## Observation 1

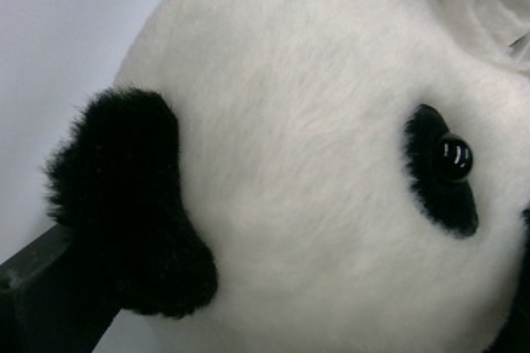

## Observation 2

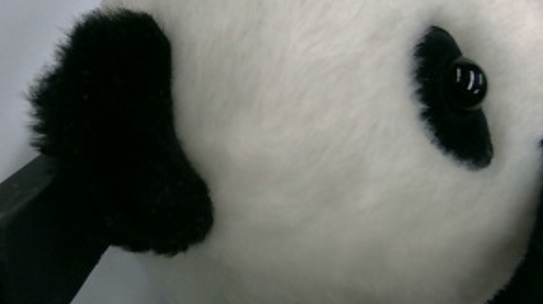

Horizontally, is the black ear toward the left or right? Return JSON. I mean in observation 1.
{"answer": "left"}
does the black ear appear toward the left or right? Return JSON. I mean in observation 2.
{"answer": "left"}
